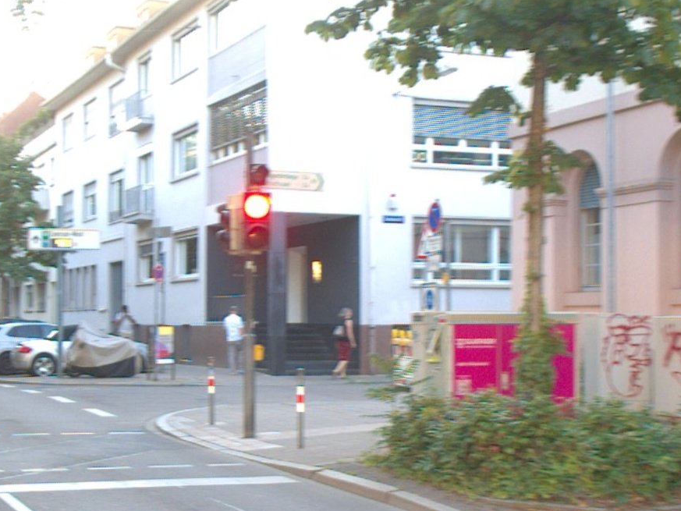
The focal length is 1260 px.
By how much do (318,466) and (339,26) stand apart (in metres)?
4.40

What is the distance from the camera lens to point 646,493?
426 inches

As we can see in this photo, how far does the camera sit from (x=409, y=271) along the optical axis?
34.0 m

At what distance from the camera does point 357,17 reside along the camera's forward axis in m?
12.3

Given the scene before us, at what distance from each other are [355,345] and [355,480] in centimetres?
1927

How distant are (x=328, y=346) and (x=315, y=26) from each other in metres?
23.5

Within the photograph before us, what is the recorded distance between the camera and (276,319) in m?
32.4

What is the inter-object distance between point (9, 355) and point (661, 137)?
873 inches

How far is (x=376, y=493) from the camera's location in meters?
11.8

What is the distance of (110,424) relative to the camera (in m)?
18.9

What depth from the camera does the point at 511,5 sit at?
33.5 feet

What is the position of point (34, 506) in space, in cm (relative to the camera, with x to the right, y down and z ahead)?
(-265, 207, 1071)

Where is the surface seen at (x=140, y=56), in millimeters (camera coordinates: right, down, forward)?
(-7034, -6677, 44336)

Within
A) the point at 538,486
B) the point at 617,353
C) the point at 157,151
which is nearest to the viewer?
the point at 538,486

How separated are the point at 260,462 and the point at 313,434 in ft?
8.23

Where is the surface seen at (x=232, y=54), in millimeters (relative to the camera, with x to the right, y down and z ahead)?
(-3094, -5445, 36032)

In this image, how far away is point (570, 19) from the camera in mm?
11538

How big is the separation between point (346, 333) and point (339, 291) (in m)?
3.28

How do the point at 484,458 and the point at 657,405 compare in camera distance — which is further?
the point at 657,405

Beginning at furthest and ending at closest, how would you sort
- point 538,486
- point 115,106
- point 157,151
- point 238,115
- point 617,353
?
point 115,106, point 157,151, point 238,115, point 617,353, point 538,486

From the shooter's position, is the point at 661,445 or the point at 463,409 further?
the point at 463,409

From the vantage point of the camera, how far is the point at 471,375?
1375cm

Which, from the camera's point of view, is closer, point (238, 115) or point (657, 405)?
point (657, 405)
